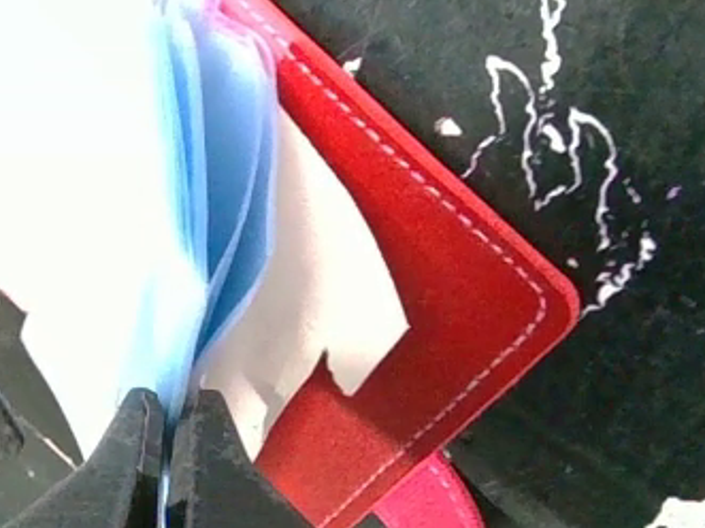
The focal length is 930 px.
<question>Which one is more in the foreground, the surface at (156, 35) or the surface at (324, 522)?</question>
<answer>surface at (156, 35)</answer>
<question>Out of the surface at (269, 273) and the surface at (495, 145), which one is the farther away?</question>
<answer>surface at (269, 273)</answer>
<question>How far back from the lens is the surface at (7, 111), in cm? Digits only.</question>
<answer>17.2</answer>
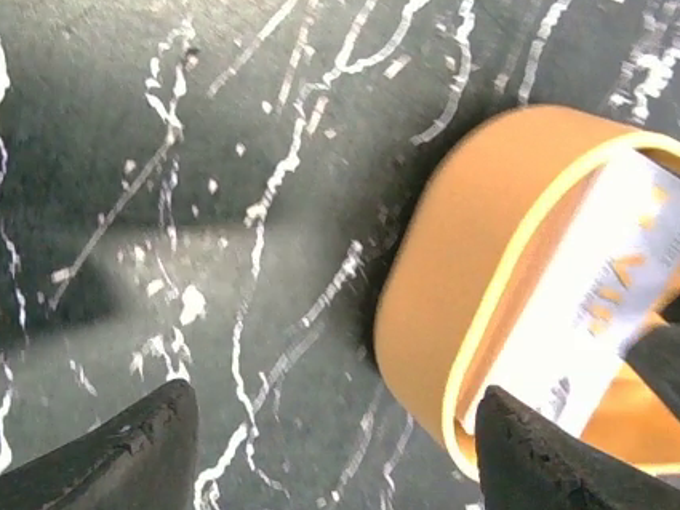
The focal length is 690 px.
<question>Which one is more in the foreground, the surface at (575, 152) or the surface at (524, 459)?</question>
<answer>surface at (524, 459)</answer>
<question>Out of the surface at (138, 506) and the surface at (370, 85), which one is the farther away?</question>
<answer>surface at (370, 85)</answer>
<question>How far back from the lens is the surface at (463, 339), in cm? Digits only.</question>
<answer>16.1</answer>
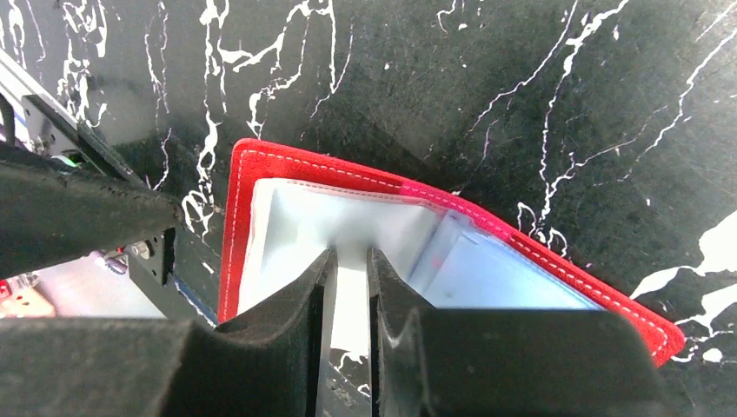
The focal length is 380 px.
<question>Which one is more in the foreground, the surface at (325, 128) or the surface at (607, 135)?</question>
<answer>surface at (607, 135)</answer>
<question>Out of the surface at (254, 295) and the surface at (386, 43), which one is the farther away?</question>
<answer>surface at (254, 295)</answer>
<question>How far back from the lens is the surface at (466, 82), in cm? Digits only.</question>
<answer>12.0</answer>
